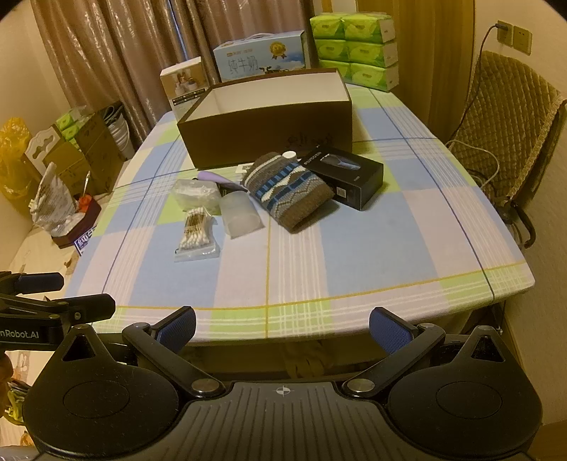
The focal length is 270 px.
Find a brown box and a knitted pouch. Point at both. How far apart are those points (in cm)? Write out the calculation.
Brown box: pixel (298, 111), depth ≈ 43.0 cm
Knitted pouch: pixel (286, 189), depth ≈ 39.5 cm
Offset across the image ≈ 15.6 cm
Depth offset = 43.0 − 39.5 = 3.5 cm
Distance = √(offset across the image² + depth offset²) = √(15.6² + 3.5²) = 16.0 cm
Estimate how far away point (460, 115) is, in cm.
88.0
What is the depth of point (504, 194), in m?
0.659
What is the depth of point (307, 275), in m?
0.336
